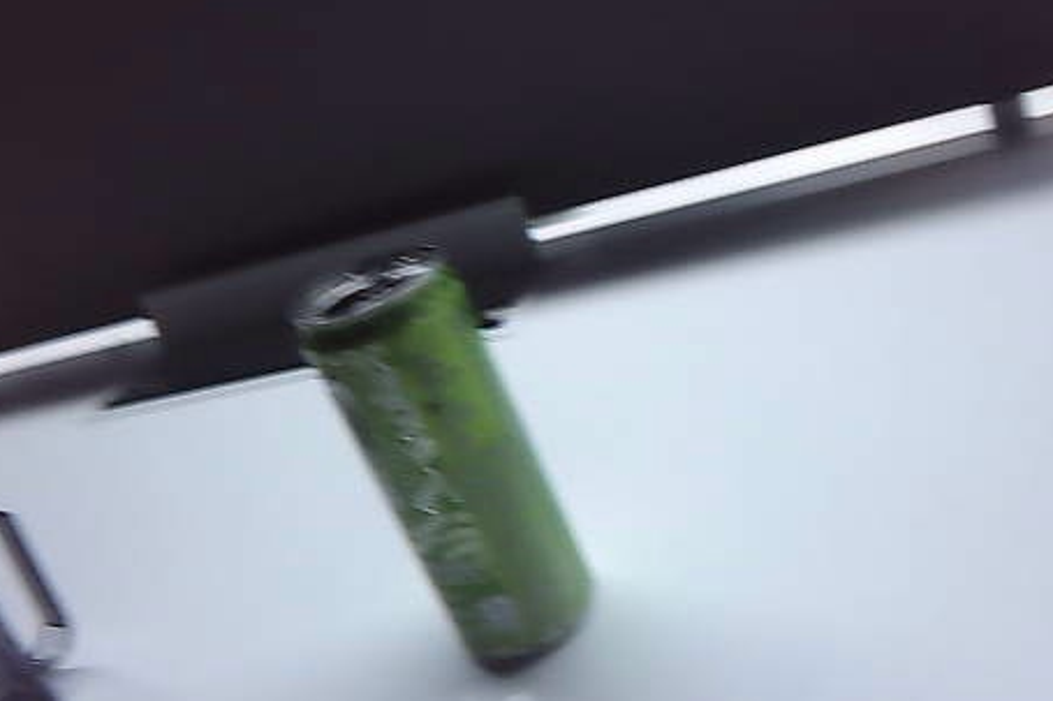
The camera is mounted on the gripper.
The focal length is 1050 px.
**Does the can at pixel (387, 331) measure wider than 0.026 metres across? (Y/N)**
Y

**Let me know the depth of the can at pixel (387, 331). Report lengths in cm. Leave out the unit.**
33.0

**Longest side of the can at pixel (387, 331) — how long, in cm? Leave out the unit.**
15.1

